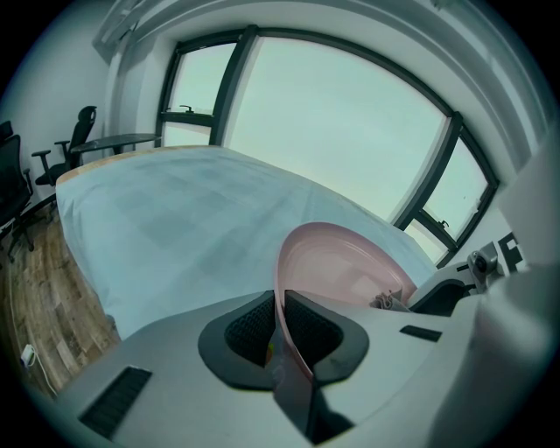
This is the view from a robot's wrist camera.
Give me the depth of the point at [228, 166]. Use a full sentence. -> By my estimate, the point at [228, 166] is 39 cm from the camera.
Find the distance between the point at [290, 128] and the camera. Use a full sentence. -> From the viewpoint of this photo, the point at [290, 128] is 81 cm away.
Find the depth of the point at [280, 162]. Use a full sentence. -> The point at [280, 162] has a depth from the camera of 95 cm.
